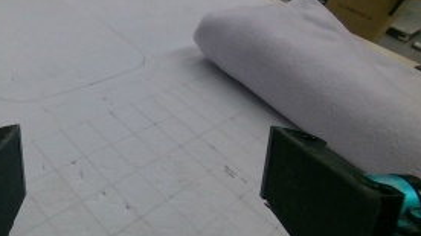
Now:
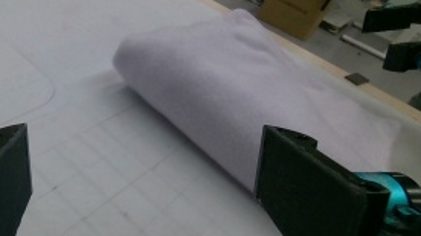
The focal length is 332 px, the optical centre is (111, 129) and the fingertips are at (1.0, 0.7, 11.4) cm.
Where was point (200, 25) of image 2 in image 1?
[270, 8]
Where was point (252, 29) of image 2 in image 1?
[318, 12]
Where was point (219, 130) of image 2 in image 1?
[292, 86]
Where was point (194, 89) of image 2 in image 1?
[269, 52]
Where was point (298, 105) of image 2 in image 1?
[366, 71]
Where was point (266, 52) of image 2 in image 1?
[333, 31]
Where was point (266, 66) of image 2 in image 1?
[333, 42]
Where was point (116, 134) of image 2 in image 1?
[199, 92]
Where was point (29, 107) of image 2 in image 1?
[127, 68]
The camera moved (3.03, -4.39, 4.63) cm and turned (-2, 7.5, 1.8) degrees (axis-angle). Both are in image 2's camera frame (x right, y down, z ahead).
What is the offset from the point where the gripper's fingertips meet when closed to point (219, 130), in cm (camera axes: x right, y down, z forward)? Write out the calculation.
Same point in image 1: (292, 86)
Lens distortion: small
With the camera's turn undone = (292, 86) rotated by (2, -7.5, -1.8) degrees = (238, 72)
Shift in y = 72 - 130 = -58 px
Pixels from centre = 72 - 129 = -57 px
Depth = (focal length * move down - pixels from centre * move ahead) / shift = (332 * (-4.39) - (-57) * 4.63) / (-58) = (-1457.48 - (-263.91)) / (-58) = -1193.57 / (-58) = 20.6 cm
Right of the camera = (x - centre x) * depth / focal length = (219 - 111) * 20.6 / 332 = 6.7 cm
Down from the camera = (y - centre y) * depth / focal length = (130 - 129) * 20.6 / 332 = 0.1 cm
From the fingertips = (right, down, depth) - fingertips = (6.7, 0.1, 20.6) - (1.0, 0.7, 11.4) = (5.7, -0.6, 9.2) cm
Between the fingers? no
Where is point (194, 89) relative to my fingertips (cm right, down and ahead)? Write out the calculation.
Same point in image 1: (269, 52)
Lens distortion: small
With the camera's turn undone = (269, 52) rotated by (2, -7.5, -1.8) degrees = (217, 40)
Shift in y = 40 - 89 = -49 px
Pixels from centre = 40 - 129 = -89 px
Depth = (focal length * move down - pixels from centre * move ahead) / shift = (332 * (-4.39) - (-89) * 4.63) / (-49) = (-1457.48 - (-412.07)) / (-49) = -1045.41 / (-49) = 21.3 cm
Right of the camera = (x - centre x) * depth / focal length = (194 - 111) * 21.3 / 332 = 5.3 cm
Down from the camera = (y - centre y) * depth / focal length = (89 - 129) * 21.3 / 332 = -2.6 cm
From the fingertips = (right, down, depth) - fingertips = (5.3, -2.6, 21.3) - (1.0, 0.7, 11.4) = (4.3, -3.3, 9.9) cm
Between the fingers? no
